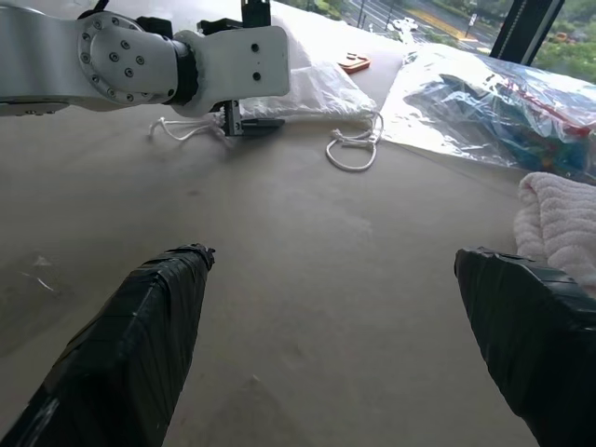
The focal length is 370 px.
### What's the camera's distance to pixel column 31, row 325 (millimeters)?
182 millimeters.

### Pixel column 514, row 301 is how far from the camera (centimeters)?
7.4 centimeters.

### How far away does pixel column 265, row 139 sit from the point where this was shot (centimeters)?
32.7 centimeters.

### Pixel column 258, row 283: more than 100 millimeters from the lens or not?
Yep.

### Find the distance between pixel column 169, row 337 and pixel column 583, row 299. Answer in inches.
3.0 inches.

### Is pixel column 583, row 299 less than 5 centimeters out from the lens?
Nope.

